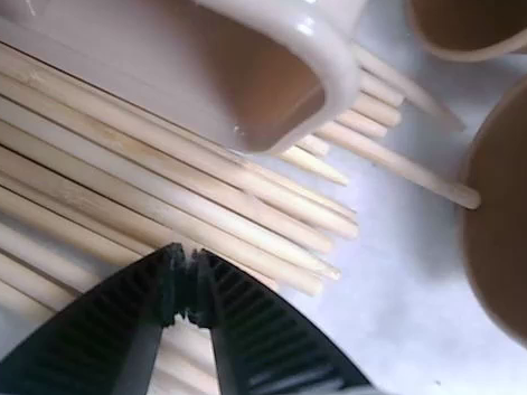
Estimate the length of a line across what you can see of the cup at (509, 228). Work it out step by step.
Real span: about 7.3 cm
Edge pixels: (509, 92), (509, 332)
Span in pixels = 332 - 92 = 240 px
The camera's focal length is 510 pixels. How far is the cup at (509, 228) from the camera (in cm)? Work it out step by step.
Depth = focal length * real span / span in pixels = 510 * 7.3 / 240 = 15.5 cm
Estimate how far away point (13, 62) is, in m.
0.15
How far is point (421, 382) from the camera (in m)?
0.16
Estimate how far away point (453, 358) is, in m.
0.16
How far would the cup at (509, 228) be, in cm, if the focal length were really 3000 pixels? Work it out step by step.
Depth = focal length * real span / span in pixels = 3000 * 7.3 / 240 = 91.2 cm
